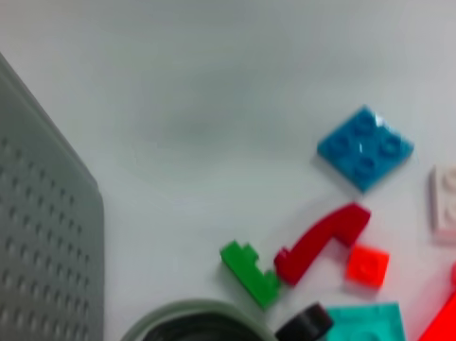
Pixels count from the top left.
the blue block near (363, 148) width (real): 3.1 cm
depth at the green block near (239, 258): 26.1 cm
